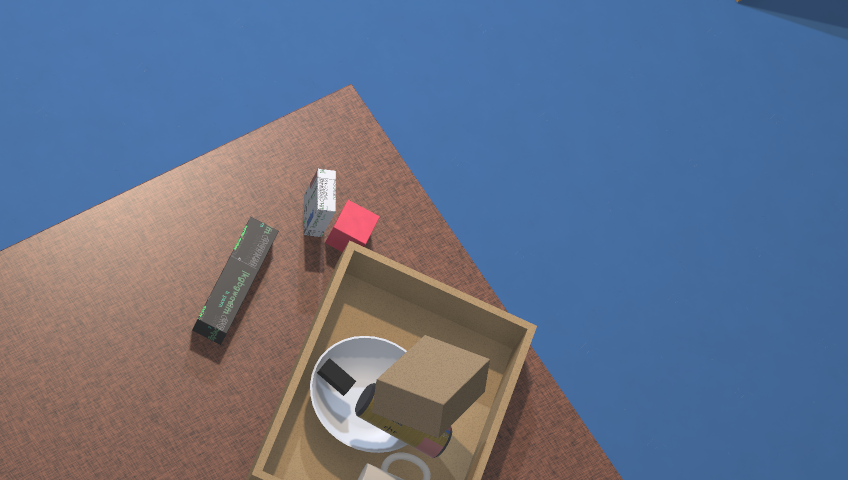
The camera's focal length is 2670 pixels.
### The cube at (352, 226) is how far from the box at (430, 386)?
~0.32 m

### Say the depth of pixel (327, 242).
~3.93 m

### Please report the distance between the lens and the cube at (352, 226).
~3.90 m

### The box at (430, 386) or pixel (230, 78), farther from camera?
pixel (230, 78)

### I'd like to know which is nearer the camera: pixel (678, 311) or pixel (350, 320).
pixel (350, 320)

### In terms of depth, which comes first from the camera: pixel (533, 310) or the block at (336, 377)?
the block at (336, 377)

